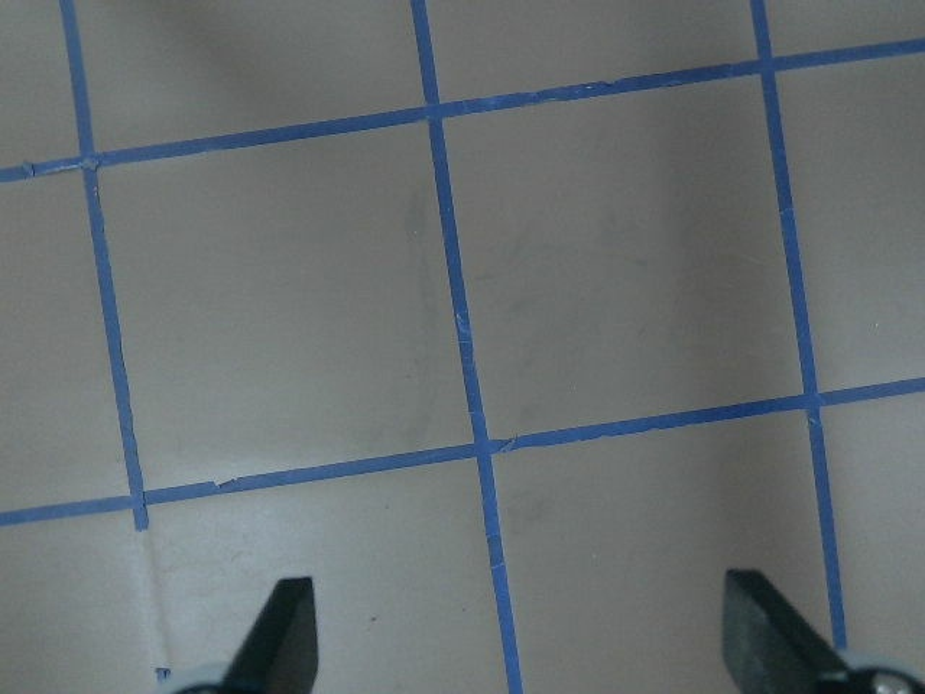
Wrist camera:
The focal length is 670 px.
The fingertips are 0.316 m off the work surface.
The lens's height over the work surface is 0.474 m.
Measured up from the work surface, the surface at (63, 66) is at 0.000 m.
